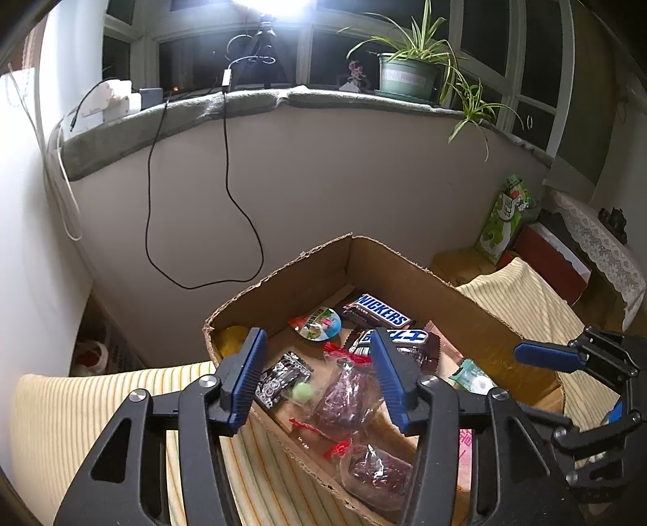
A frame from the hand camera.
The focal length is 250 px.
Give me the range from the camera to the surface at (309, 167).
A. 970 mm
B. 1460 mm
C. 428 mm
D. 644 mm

C.

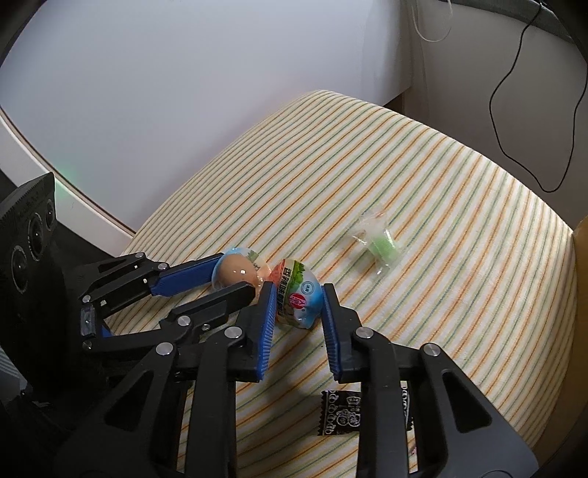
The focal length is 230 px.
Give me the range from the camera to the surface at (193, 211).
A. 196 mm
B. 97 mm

A.

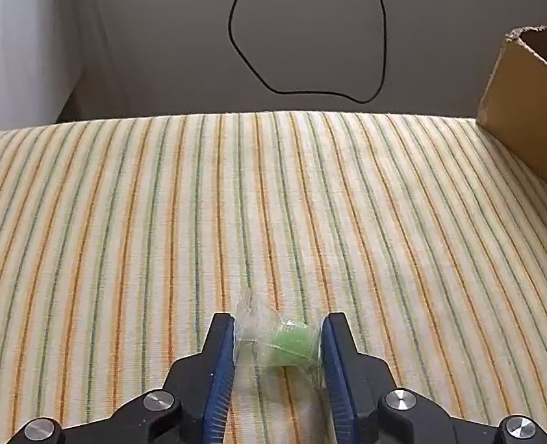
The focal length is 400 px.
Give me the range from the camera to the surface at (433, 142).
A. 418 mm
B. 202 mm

B.

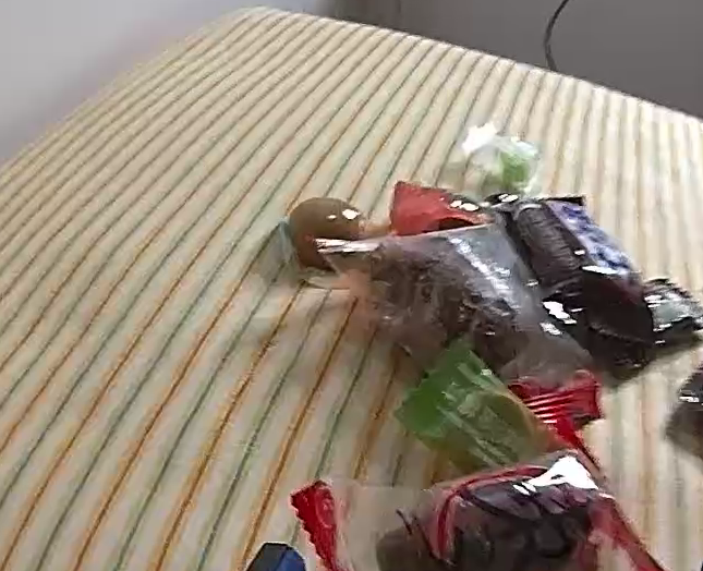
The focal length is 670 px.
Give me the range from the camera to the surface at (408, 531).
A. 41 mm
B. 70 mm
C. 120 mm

C.

